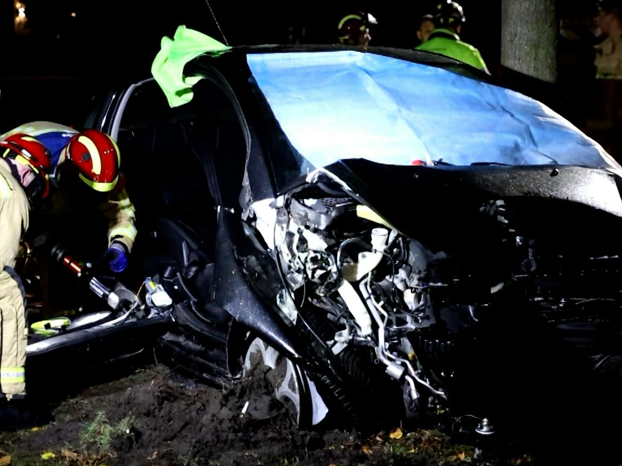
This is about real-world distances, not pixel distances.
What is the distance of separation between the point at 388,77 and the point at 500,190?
4.22 feet

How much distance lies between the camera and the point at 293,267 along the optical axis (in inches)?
159

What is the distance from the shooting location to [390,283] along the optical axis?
3.96 m

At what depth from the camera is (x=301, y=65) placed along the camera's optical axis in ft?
16.6

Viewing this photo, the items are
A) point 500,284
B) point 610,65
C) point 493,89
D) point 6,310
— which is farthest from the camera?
point 610,65

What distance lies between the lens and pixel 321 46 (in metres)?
5.32

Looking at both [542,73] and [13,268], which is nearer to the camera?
[13,268]

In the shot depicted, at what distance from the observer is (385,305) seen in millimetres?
3944

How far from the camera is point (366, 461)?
4216 millimetres

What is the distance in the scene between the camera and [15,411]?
4.54 m

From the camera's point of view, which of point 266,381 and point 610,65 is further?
point 610,65

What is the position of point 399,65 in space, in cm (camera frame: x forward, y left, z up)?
(528, -47, 89)

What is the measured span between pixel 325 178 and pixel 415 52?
185 centimetres

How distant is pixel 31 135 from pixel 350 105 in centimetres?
178

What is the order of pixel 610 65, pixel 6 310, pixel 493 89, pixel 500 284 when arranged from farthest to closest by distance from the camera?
pixel 610 65 > pixel 493 89 > pixel 6 310 > pixel 500 284

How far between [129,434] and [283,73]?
1.88 meters

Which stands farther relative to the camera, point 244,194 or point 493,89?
point 493,89

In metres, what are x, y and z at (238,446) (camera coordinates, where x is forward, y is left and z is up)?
(4.29, 0.31, -0.92)

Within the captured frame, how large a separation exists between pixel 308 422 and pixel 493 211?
4.01 ft

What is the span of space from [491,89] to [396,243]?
1.68 m

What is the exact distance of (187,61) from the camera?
5063 millimetres

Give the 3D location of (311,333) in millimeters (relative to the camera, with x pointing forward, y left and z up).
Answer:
(3995, -2, -404)

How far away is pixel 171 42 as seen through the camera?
17.3 feet
